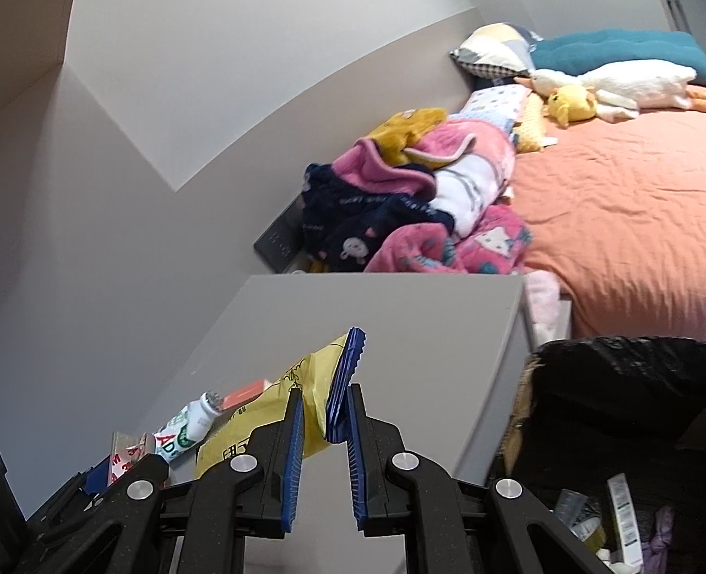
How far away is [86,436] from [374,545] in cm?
51.1

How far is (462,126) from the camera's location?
75.4 centimetres

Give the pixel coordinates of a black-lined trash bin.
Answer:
(628,439)

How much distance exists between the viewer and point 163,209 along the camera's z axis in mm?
502

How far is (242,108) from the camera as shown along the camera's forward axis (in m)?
0.598

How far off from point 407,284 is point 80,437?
569 mm

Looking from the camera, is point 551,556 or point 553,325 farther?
point 553,325

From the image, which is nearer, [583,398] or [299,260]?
[583,398]

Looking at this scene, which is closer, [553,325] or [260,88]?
[553,325]

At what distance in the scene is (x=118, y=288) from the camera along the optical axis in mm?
450

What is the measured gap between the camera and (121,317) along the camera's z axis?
45.5 cm

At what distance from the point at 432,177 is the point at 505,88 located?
3.598ft

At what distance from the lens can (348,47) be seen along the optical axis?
813 mm

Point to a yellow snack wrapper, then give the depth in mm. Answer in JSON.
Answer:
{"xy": [265, 411], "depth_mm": 131}

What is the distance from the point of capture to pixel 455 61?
1.320 meters

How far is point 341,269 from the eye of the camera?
603mm

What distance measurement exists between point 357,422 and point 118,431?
0.567 meters

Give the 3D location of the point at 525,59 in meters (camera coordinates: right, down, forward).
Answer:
(0.837, -1.094, 1.181)

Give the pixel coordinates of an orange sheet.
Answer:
(645, 207)

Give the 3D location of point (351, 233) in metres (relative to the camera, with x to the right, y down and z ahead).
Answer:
(-0.002, -0.091, 0.573)
